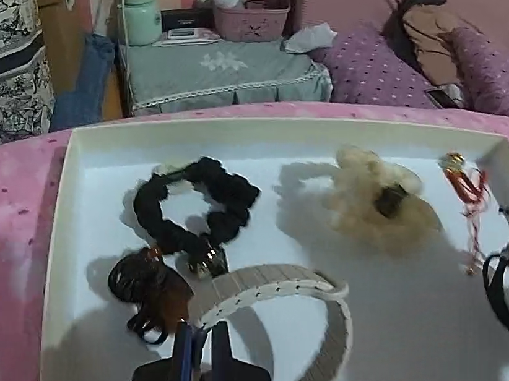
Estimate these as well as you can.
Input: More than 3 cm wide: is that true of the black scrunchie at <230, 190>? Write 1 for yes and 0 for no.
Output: 1
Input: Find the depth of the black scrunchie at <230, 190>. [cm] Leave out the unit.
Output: 21.0
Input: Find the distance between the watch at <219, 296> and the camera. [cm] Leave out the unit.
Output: 13.6
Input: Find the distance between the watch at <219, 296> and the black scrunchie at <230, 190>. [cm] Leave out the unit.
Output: 8.9
